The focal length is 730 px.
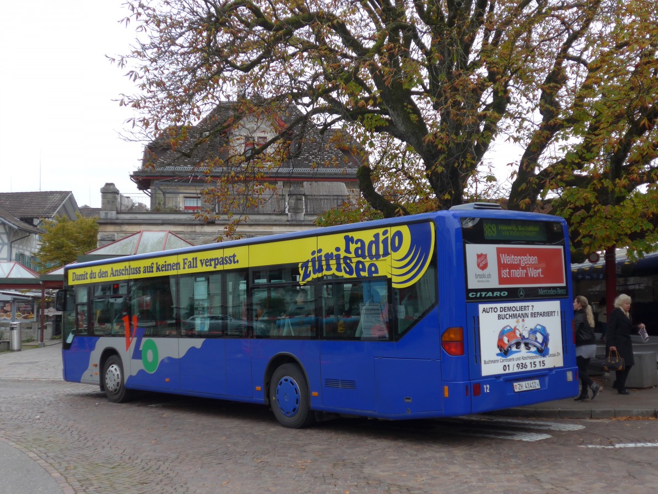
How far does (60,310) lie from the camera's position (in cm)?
1641

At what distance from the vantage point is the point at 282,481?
7383 millimetres

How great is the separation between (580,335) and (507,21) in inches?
239

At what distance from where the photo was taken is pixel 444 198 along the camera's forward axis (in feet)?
46.1

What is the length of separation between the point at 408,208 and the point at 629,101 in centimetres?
542

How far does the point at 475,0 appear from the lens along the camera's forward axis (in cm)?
1488

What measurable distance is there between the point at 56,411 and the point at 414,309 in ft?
27.0

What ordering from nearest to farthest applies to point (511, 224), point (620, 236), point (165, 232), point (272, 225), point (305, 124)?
point (511, 224) < point (620, 236) < point (305, 124) < point (165, 232) < point (272, 225)

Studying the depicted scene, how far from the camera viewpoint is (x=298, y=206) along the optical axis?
36000 millimetres

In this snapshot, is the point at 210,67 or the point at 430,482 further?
the point at 210,67

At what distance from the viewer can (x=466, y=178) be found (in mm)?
13883

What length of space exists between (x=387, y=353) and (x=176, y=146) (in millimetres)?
7680

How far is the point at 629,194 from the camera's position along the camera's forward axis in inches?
516

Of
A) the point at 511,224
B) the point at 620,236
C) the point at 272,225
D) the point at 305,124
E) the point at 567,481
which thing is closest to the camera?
the point at 567,481

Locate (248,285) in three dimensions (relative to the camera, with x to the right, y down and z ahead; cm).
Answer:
(-129, 62, 1166)

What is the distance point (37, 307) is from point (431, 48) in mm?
37619

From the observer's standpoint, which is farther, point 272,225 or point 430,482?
point 272,225

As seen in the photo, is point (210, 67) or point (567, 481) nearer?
point (567, 481)

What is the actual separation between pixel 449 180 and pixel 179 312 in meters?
5.69

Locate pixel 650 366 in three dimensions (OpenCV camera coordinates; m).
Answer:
(6.05, 2.26, 13.70)

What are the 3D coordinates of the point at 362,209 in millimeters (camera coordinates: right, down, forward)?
(835, -932, 18312)

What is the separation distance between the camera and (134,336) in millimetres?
14453

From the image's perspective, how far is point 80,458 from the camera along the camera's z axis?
9086 mm
